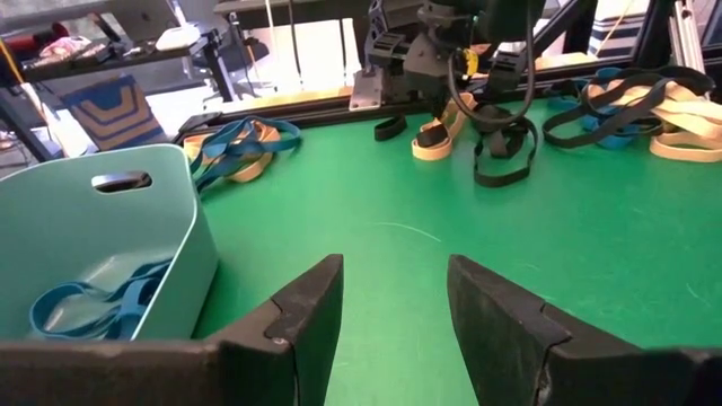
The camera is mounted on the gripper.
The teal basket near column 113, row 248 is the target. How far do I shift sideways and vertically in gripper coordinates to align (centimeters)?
Left 27.3cm and down 11.6cm.
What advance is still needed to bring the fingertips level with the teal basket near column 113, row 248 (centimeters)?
Around 24.3cm.
